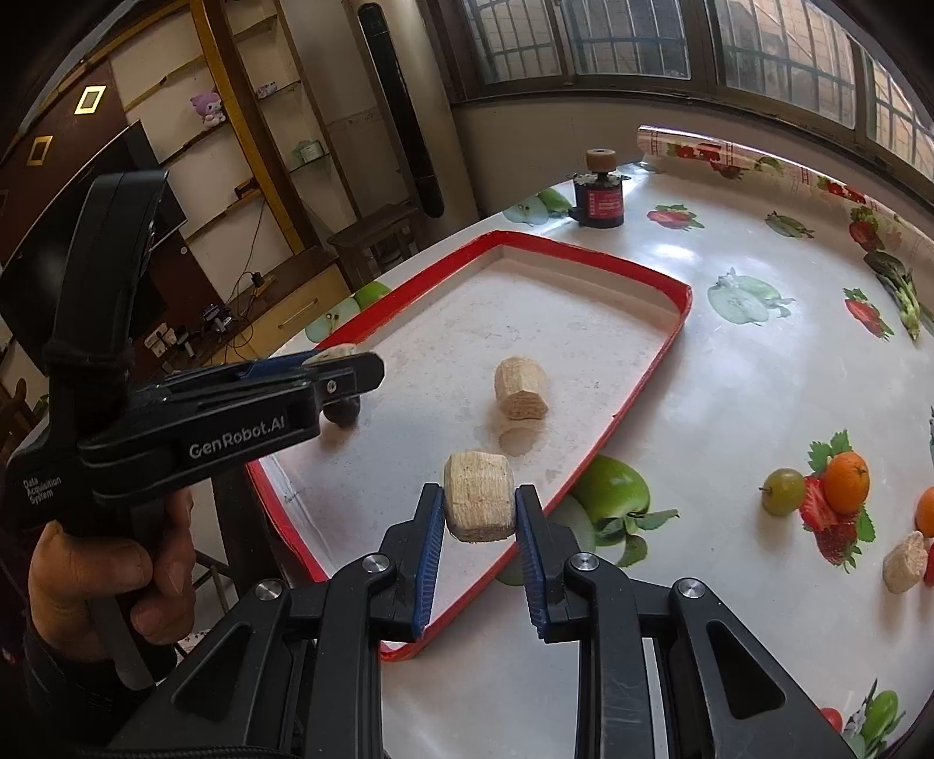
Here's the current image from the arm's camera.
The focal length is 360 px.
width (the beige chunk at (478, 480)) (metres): 0.023
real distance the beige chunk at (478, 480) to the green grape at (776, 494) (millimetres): 157
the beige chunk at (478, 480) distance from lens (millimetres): 119
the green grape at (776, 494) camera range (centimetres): 13.3
